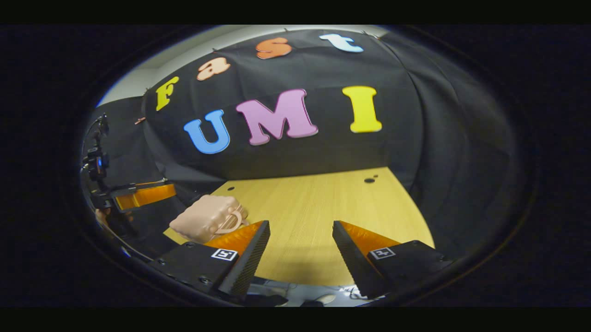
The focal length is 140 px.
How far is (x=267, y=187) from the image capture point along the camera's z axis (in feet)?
2.623

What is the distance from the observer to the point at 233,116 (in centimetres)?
63.0

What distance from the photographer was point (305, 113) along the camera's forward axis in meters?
0.592

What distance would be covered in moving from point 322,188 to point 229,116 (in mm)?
661

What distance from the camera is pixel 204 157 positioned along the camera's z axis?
790 mm

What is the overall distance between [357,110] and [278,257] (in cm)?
74.5

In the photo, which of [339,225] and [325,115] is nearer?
[339,225]

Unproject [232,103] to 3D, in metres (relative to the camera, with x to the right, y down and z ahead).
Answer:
(-0.336, -0.443, 0.582)

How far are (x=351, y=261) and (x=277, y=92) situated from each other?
27.85 inches

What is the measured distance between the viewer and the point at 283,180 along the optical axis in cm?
84.4

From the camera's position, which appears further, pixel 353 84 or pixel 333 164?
pixel 333 164

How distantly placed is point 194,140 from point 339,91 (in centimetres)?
93.4

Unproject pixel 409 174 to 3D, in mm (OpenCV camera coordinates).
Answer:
(785, -17, 704)

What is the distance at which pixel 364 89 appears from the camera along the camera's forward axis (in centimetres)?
45.3

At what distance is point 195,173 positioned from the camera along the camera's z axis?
79.2 centimetres

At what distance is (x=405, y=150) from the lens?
607 millimetres

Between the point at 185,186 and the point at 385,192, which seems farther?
the point at 185,186
